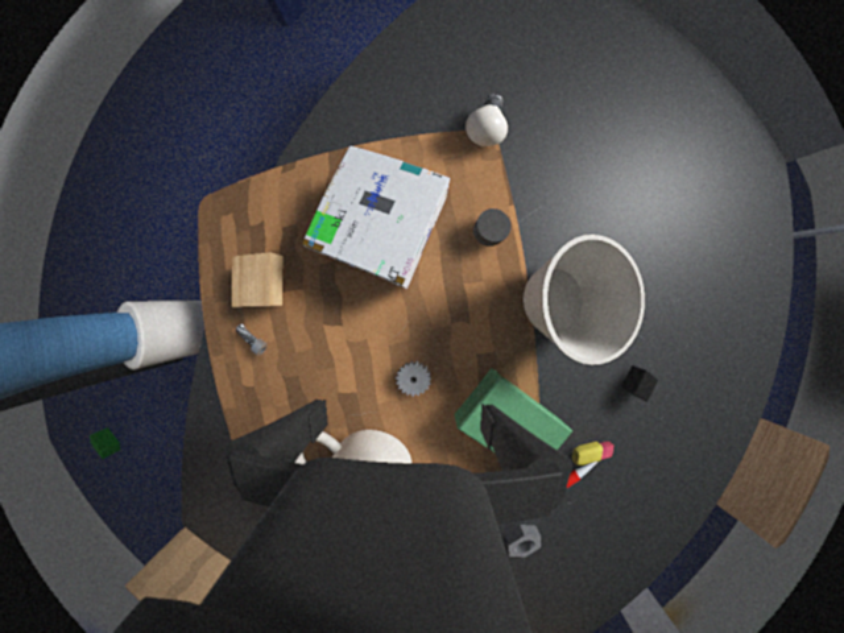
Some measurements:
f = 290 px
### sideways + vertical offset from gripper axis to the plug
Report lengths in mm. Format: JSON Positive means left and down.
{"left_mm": -185, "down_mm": 93}

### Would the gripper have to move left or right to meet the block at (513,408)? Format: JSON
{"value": "right"}

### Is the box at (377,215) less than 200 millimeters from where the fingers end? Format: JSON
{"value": true}

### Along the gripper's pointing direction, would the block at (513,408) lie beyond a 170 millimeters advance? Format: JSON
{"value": false}

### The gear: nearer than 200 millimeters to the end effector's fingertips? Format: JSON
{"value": true}

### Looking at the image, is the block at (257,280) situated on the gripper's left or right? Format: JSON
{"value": "left"}

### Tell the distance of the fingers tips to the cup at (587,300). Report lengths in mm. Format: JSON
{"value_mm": 197}

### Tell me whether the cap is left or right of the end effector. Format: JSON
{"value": "right"}

